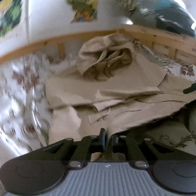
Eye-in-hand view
[INFO] camera depth of the bed near (x=13, y=84): 0.372 metres
[INFO] point (x=45, y=103)-point (x=142, y=40) closer to camera: Point (x=45, y=103)
[INFO] point (x=143, y=21) z-depth: 0.601 metres
[INFO] Euclidean point (x=190, y=62)–the bed near (x=13, y=84): 0.950 metres
[INFO] point (x=190, y=62) or point (x=155, y=93) nearer camera: Point (x=155, y=93)
[INFO] 3D dist point (x=142, y=40) to point (x=58, y=112): 0.781 metres
